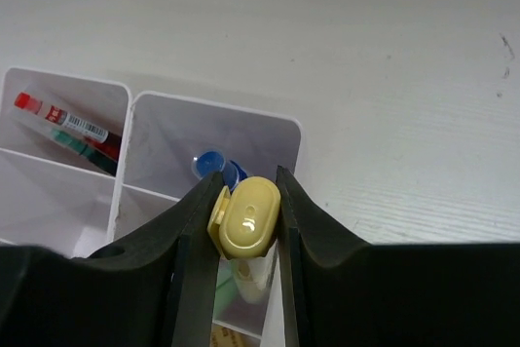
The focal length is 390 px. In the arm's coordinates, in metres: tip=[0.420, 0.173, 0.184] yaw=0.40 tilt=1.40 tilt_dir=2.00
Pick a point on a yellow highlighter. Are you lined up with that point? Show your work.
Yellow highlighter: at (245, 221)
Where the gripper would land, going straight down: (298, 258)
Error right in the image ~ 0.006 m, after correcting for the viewing angle (in raw pixels, the point is left of the landing spot)
Error up in the image ~ -0.026 m, after correcting for the viewing angle (in raw pixels, the point is above the landing spot)
Image right, in the arm's axes = (cos(yaw), sin(yaw)) = (cos(0.40), sin(0.40)) = (0.921, 0.389)
Image up, in the arm's axes = (-sin(yaw), cos(yaw)) = (-0.389, 0.921)
Move = error right * image right + error up * image up = 0.006 * (0.921, 0.389) + (-0.026) * (-0.389, 0.921) = (0.016, -0.022) m
Goal = tip + move = (0.420, 0.173) + (0.016, -0.022) = (0.436, 0.151) m
Distance to move = sqrt(0.016**2 + (-0.022)**2) = 0.027 m
Lined up (within 0.02 m)? 0.027 >= 0.02, so no
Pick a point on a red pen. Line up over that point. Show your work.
Red pen: at (55, 117)
Where the gripper would land, going straight down: (298, 258)
Error right in the image ~ -0.137 m
Error up in the image ~ 0.070 m
Image right, in the arm's axes = (cos(yaw), sin(yaw)) = (cos(0.40), sin(0.40)) = (0.921, 0.389)
Image up, in the arm's axes = (-sin(yaw), cos(yaw)) = (-0.389, 0.921)
Move = error right * image right + error up * image up = -0.137 * (0.921, 0.389) + 0.070 * (-0.389, 0.921) = (-0.153, 0.011) m
Goal = tip + move = (0.420, 0.173) + (-0.153, 0.011) = (0.267, 0.184) m
Distance to move = sqrt((-0.153)**2 + 0.011**2) = 0.153 m
Lined up before the move (within 0.02 m)? 0.153 >= 0.02, so no
